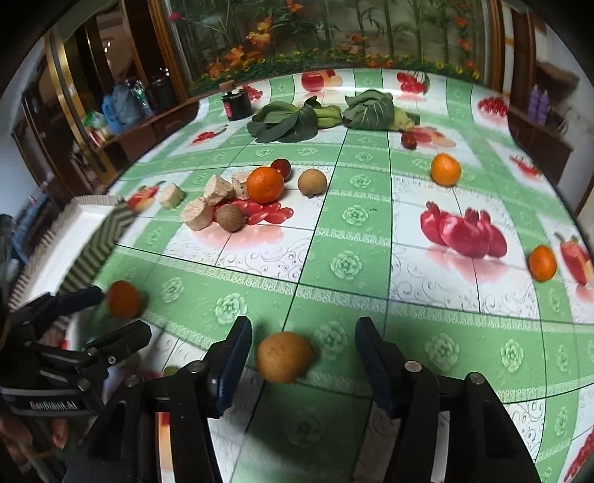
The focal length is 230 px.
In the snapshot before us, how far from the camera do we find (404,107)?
33.8 cm

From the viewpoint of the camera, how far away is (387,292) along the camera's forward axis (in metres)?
0.14

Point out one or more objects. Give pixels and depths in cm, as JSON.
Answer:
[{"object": "leafy greens", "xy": [286, 121], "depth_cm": 27.8}, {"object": "table", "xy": [427, 297], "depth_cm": 12.9}, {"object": "brown fruit", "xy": [285, 357], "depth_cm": 10.1}]

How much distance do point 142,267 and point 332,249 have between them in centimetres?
17.6

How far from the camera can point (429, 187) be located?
191 mm

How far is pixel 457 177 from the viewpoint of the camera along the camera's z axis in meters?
0.17

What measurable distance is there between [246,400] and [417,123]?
42.5cm

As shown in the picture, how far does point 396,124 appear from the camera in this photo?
257mm

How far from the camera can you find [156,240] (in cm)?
20.3

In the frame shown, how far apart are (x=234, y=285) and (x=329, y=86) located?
1.534 feet

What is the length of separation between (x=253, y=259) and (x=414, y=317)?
11.8 centimetres

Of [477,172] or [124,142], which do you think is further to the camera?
[124,142]

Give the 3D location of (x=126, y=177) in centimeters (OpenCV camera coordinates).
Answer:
(-35.4, -17.9, 34.7)

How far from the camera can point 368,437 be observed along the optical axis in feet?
0.29

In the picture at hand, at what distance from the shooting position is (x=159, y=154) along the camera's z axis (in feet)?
1.25

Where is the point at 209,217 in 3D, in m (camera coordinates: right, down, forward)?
(-0.081, -0.043, 0.196)

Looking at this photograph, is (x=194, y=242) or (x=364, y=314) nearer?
(x=364, y=314)

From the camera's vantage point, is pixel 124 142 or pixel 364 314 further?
pixel 124 142
